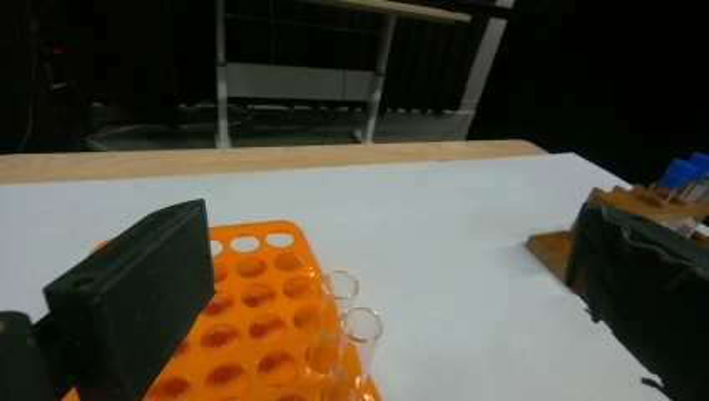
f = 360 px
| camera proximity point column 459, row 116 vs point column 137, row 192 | Point column 137, row 192. |
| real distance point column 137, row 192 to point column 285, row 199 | 13 cm. |
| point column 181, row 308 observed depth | 7 cm. |
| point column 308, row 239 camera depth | 32 cm. |
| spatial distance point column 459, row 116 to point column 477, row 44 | 52 cm. |
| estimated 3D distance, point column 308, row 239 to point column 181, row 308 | 25 cm. |
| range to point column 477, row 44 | 246 cm. |
